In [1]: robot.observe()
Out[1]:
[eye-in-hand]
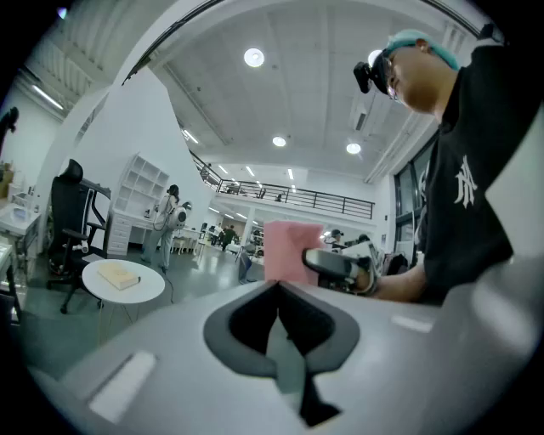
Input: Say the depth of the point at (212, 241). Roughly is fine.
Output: The depth is 8.1 metres.
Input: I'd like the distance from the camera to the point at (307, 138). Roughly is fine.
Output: It's roughly 5.7 metres from the lens.
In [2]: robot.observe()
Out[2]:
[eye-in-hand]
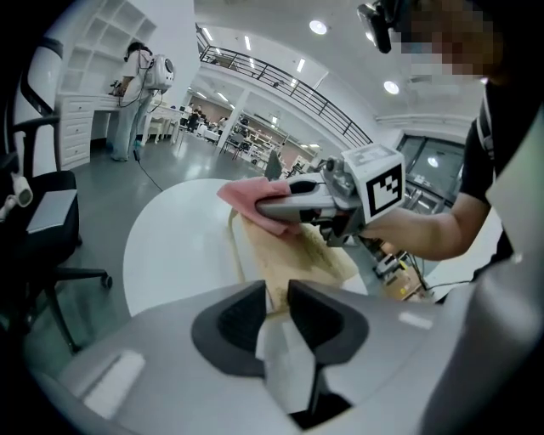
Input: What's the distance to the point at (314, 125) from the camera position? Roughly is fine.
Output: Maybe 4.2 metres.
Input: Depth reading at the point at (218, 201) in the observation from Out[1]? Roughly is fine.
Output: It's 6.8 metres away.
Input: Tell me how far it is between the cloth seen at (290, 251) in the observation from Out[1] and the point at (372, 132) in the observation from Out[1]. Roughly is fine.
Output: Roughly 6.2 metres in a straight line.
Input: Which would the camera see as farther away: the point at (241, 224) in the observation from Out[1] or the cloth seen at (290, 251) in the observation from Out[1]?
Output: The point at (241, 224) in the observation from Out[1] is farther.
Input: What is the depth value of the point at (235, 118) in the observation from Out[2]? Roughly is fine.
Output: The camera is 3.9 metres from the point at (235, 118) in the observation from Out[2].
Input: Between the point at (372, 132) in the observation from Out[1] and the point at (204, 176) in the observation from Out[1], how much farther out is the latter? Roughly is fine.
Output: Looks like 2.5 metres.
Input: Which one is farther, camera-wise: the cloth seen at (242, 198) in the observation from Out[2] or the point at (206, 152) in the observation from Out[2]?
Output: It's the point at (206, 152) in the observation from Out[2].
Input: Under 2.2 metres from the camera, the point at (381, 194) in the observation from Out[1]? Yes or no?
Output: No
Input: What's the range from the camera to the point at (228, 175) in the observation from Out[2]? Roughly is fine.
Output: It's about 2.6 metres away.
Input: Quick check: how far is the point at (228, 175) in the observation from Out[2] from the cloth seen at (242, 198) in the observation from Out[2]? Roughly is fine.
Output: Somewhere around 2.8 metres.
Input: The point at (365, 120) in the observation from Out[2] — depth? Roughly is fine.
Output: I'd say 4.3 metres.
